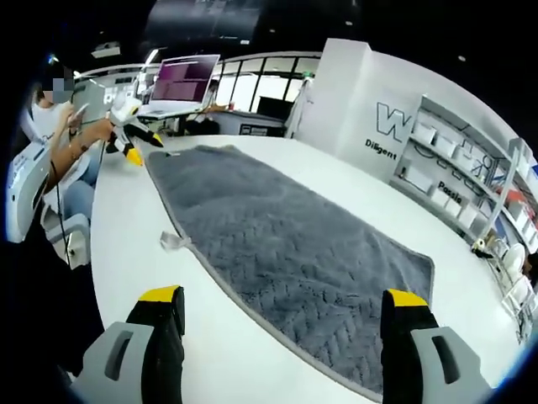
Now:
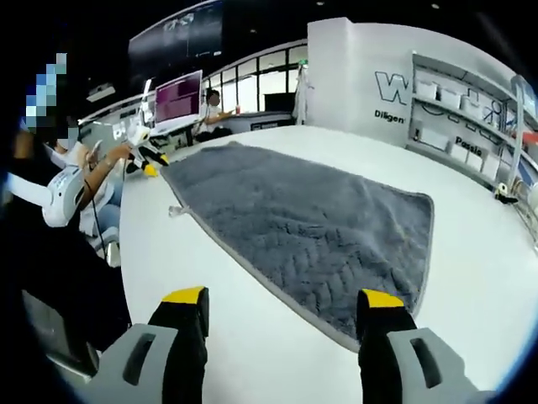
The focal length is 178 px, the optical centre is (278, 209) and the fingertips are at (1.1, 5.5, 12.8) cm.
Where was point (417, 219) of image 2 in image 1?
[420, 281]
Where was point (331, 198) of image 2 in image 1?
[353, 254]
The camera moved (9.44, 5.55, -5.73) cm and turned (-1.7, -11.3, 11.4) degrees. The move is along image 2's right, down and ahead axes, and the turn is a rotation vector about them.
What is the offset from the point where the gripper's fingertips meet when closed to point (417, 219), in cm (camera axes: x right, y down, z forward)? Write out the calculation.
In image 1: (420, 281)
Lens distortion: too large to triangulate
Depth by eye ≈ 23.7 cm
Right of the camera ≈ 23.8 cm
Down from the camera ≈ 1.7 cm
Offset = (right, down, depth) - fingertips = (23.8, 1.7, 23.7) - (1.1, 5.5, 12.8) = (22.7, -3.8, 10.9) cm
Between the fingers? no
